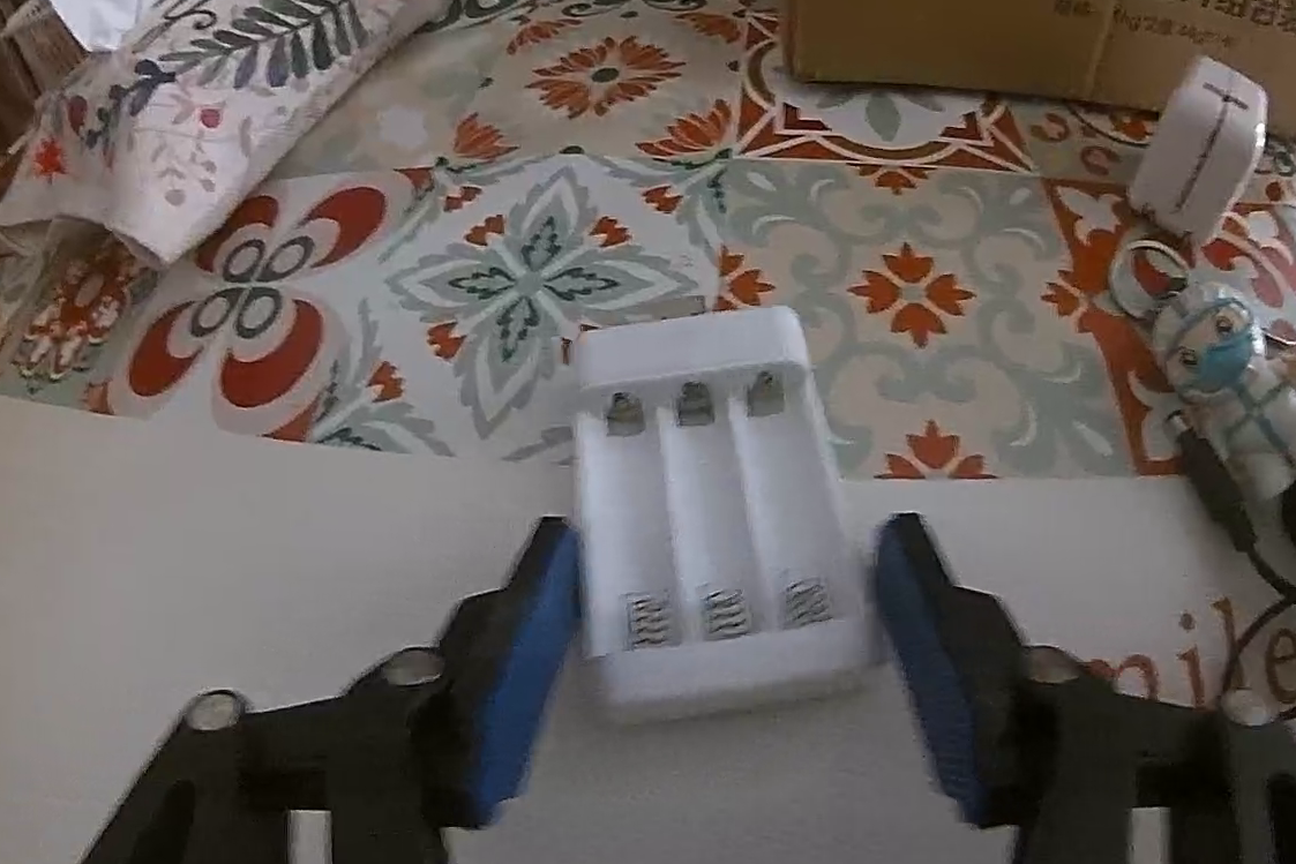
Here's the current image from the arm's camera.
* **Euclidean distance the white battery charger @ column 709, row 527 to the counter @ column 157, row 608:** 131 millimetres.
